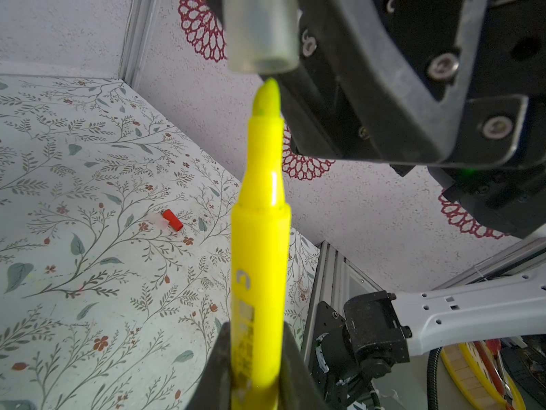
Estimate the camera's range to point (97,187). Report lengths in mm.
It's roughly 357 mm from the lens.
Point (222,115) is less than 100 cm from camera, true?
yep
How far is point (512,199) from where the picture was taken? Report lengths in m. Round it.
Somewhere near 0.16 m.
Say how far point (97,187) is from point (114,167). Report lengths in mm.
About 57 mm.
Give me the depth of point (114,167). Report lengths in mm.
I'd estimate 401 mm.
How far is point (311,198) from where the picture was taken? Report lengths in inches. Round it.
It's 25 in away.
